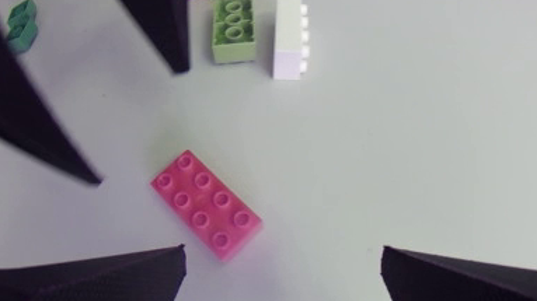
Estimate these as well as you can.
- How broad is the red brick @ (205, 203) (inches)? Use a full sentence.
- A gripper closing on the red brick @ (205, 203) needs an opening of about 1.2 in.
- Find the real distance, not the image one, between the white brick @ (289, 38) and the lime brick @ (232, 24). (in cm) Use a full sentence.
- The estimated distance from the lime brick @ (232, 24) to the white brick @ (289, 38) is 5.0 cm.
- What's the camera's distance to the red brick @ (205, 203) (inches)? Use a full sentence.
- The red brick @ (205, 203) is at a depth of 6.6 in.
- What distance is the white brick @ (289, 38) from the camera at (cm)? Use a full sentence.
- Measured from the camera, the white brick @ (289, 38) is 20.3 cm away.
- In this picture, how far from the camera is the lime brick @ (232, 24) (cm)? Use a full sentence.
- The z-distance from the camera to the lime brick @ (232, 24) is 21.9 cm.
